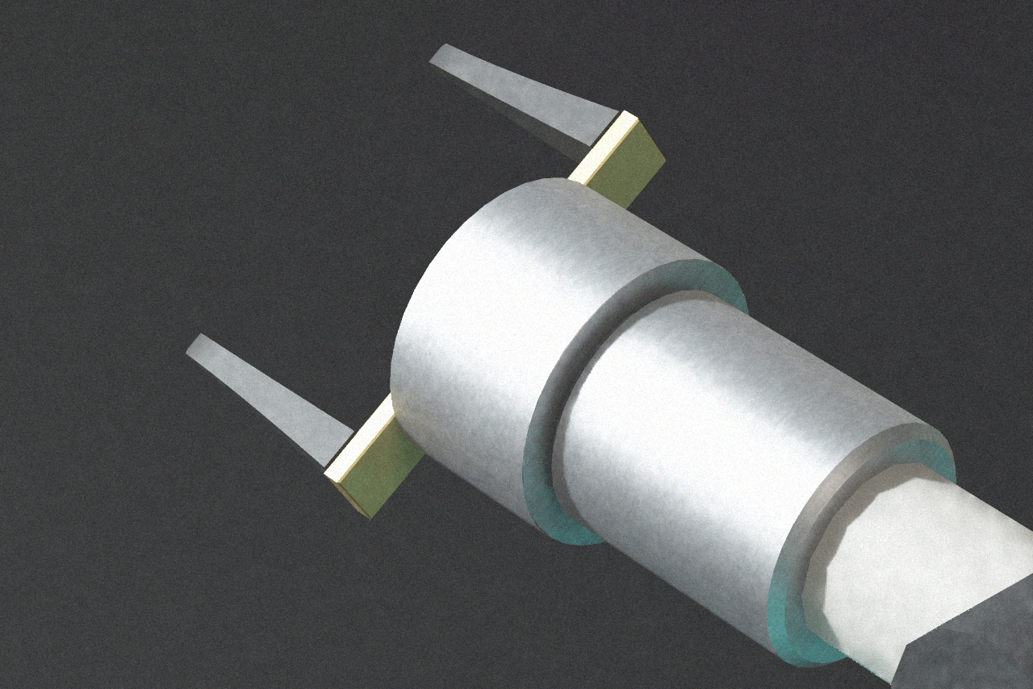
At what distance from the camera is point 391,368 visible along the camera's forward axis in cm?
102.5

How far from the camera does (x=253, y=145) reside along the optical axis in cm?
266.9

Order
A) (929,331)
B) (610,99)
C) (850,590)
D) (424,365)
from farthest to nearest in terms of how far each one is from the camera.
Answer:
(610,99)
(929,331)
(424,365)
(850,590)

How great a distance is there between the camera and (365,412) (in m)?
2.436

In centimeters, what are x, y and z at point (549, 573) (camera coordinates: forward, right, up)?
(231.8, 1.9, -13.2)

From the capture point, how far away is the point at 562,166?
2659 millimetres

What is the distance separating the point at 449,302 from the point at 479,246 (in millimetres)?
16

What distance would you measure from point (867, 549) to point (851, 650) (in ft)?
0.089

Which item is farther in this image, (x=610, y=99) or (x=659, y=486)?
(x=610, y=99)

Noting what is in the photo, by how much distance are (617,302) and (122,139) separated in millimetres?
1704

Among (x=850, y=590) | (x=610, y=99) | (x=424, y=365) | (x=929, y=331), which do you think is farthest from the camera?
(x=610, y=99)

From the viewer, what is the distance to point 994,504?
238.2 centimetres

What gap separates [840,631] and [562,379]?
0.096 meters

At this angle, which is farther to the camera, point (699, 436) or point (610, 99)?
point (610, 99)

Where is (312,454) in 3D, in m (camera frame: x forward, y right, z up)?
(1.039, -0.053, -0.028)

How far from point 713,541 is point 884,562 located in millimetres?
44

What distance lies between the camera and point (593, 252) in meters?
1.005

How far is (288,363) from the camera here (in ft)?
8.118

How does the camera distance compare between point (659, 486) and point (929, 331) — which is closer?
point (659, 486)

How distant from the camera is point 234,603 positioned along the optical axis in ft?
7.506

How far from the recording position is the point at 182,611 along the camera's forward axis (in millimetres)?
2281

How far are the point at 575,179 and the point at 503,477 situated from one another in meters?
0.089

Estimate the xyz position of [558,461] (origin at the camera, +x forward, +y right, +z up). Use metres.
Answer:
(0.998, 0.010, -0.029)
